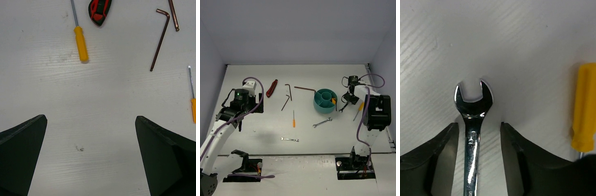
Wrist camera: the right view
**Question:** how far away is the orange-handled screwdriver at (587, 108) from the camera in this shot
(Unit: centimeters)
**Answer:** About 13.4 cm.

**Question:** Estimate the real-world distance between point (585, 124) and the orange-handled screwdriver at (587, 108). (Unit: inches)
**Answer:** About 0.5 in.

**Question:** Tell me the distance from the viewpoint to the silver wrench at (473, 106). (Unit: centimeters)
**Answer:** About 14.1 cm.

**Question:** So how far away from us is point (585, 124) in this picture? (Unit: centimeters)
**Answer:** About 13.9 cm.

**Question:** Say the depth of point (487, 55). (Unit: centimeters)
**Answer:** About 13.2 cm.

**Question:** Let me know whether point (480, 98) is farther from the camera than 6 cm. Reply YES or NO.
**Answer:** YES.

